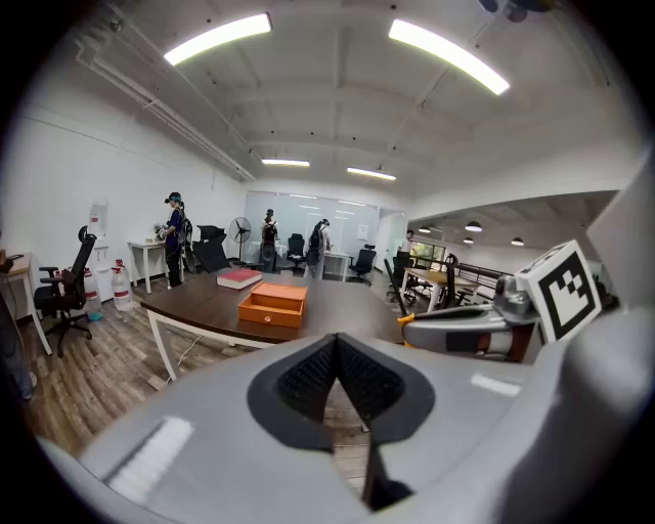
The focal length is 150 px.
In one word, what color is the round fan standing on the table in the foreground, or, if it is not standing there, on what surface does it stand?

Floor

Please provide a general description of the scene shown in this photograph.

The photograph is a wide-angle view of a spacious indoor workspace with white walls, a wood-patterned floor and bright ceiling lights. A gripper with dark jaws occupies the foreground, facing a brown table on which several items rest. Several people, office chairs and further tables are visible in the background.

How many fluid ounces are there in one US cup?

Eight fluid ounces.

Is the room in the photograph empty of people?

No, several people are present.

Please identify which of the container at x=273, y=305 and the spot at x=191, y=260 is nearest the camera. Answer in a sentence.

Of the container at x=273, y=305 and the spot at x=191, y=260, the lower depth value goes to the container at x=273, y=305.

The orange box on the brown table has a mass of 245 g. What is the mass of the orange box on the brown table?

The orange box has a mass of 245 g.

